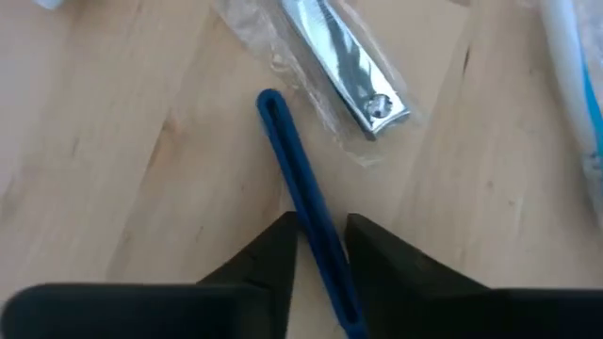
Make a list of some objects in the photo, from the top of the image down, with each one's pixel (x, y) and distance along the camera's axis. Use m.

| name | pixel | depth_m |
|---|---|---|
| clear plastic bag | [574, 28] | 0.102 |
| clear plastic bag | [269, 29] | 0.109 |
| silver nail clipper | [375, 104] | 0.103 |

